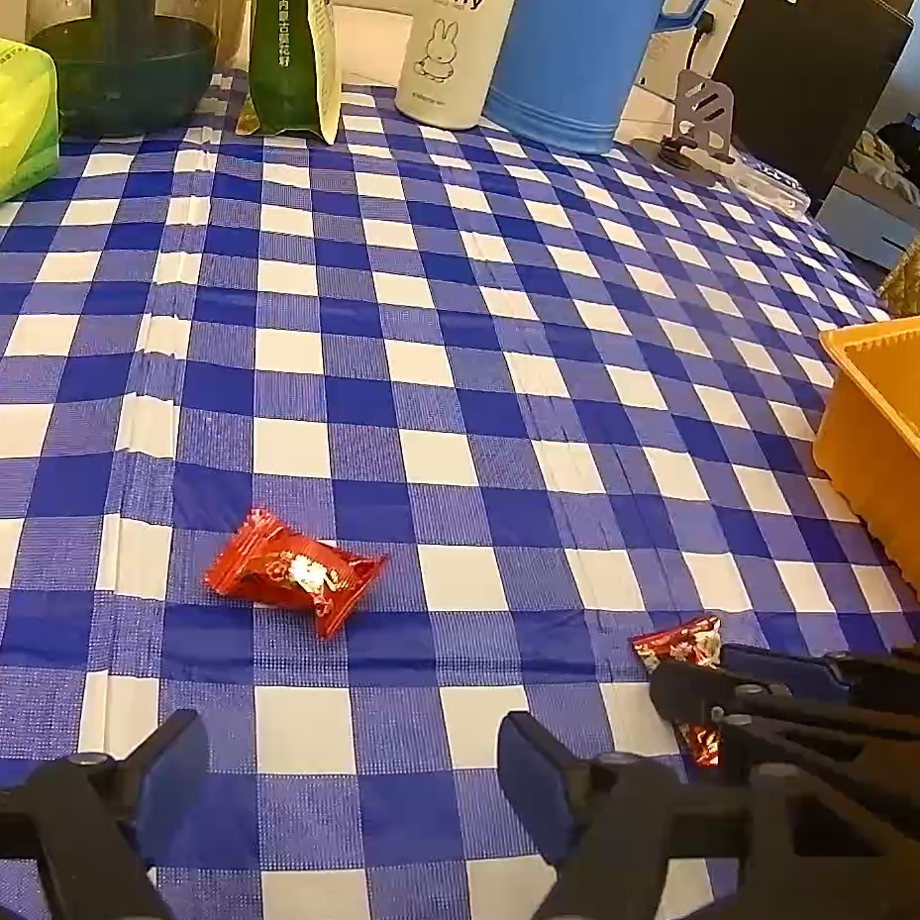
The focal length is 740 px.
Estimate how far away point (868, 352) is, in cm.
32.0
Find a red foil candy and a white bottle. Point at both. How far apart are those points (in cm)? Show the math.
Red foil candy: pixel (271, 564), depth ≈ 22.4 cm
White bottle: pixel (463, 1), depth ≈ 41.1 cm
Offset across the image ≈ 39.9 cm
Depth offset = 41.1 − 22.4 = 18.7 cm
Straight-line distance = √(offset across the image² + depth offset²) = √(39.9² + 18.7²) = 44.1 cm
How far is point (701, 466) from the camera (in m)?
0.316
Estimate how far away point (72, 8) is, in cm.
33.4
